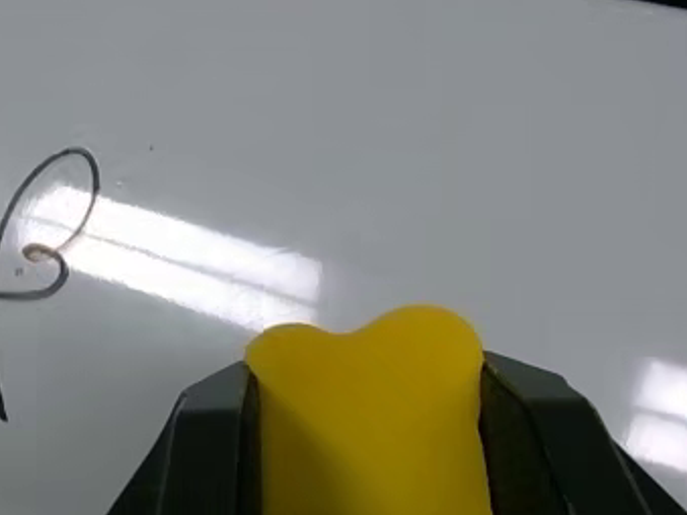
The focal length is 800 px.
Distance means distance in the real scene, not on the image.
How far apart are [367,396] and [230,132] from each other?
0.095 meters

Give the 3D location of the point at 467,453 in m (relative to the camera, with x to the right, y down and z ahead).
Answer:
(0.014, 0.022, 0.091)

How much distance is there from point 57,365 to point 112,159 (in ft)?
0.155

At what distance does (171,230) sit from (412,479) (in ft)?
0.324

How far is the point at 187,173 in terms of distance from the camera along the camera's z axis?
0.174 meters

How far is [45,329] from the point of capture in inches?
6.69

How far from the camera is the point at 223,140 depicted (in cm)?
17.5

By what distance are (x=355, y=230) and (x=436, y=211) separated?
0.017 metres

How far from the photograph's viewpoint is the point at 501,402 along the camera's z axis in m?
0.087

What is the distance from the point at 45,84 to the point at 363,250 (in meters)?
0.083

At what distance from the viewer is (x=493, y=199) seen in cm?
16.6

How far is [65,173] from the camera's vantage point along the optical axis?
0.177 metres

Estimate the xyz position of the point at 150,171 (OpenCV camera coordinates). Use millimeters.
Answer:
(-42, -19, 175)

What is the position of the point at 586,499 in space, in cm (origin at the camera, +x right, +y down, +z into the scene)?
(2.1, 2.1, 6.8)

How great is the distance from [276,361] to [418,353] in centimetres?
1.8

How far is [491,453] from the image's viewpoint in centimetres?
8.9

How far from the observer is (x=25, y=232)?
0.175m

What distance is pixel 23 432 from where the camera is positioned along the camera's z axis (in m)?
0.165
